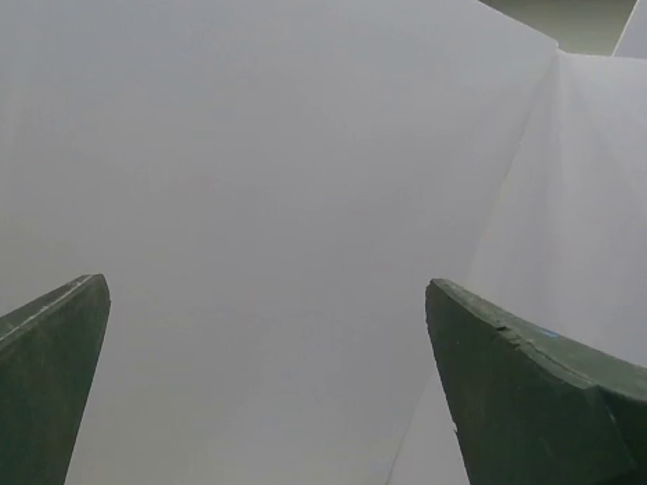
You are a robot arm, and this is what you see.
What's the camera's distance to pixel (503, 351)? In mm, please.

Somewhere near 104 mm.

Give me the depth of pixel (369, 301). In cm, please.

I'd estimate 94.2 cm.

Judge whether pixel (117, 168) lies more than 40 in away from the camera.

no

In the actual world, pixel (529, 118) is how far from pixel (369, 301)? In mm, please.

~430 mm

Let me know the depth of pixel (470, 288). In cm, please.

Looks like 104.6 cm.

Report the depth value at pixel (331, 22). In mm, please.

Approximately 711 mm.

